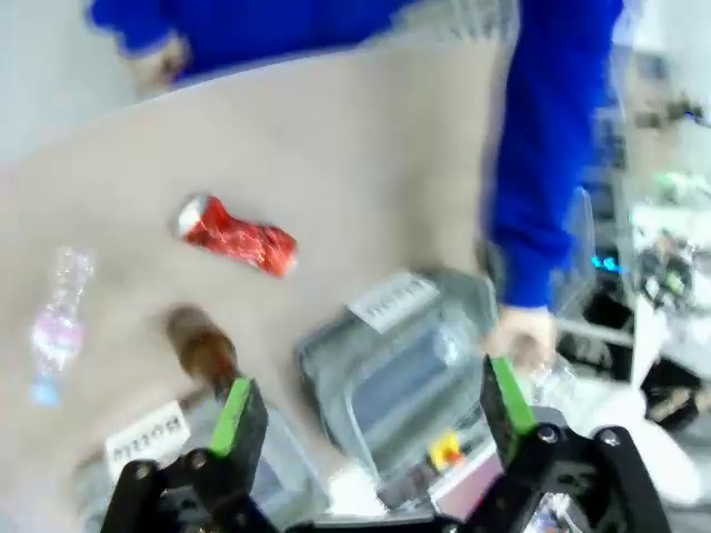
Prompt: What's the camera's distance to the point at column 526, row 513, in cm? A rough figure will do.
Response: 7 cm

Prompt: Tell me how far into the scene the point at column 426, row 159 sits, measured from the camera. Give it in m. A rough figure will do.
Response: 0.57 m

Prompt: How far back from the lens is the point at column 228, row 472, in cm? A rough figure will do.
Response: 9 cm

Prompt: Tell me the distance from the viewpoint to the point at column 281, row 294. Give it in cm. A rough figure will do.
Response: 48 cm

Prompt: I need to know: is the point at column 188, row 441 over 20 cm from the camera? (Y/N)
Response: Y

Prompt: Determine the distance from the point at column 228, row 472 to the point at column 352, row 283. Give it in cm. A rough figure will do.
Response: 45 cm

